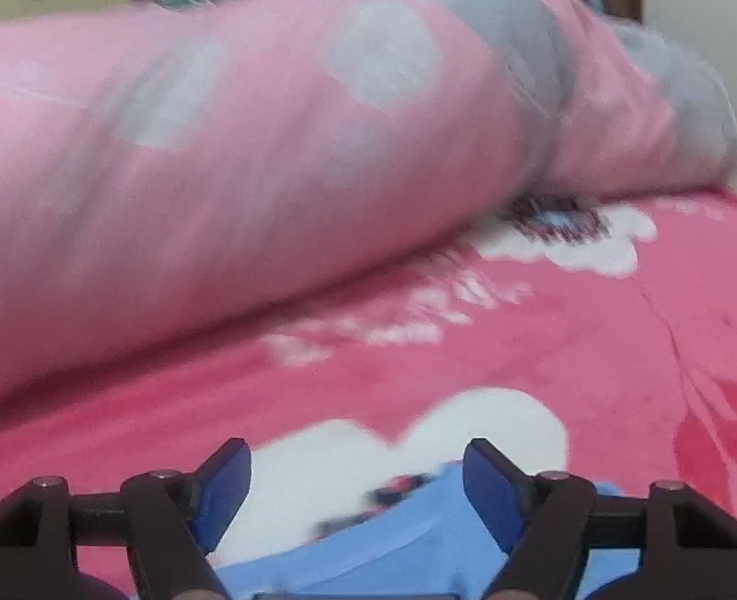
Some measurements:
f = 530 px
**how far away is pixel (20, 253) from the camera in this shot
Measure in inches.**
It's about 10.1 inches away.

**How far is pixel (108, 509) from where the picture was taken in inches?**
Pixel (108, 509) sits about 3.2 inches away.

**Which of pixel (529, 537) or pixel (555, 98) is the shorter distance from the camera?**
Going with pixel (529, 537).

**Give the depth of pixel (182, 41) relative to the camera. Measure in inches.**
Approximately 12.8 inches.

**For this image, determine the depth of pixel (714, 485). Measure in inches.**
9.2 inches or so.

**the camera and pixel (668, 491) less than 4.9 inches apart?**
yes

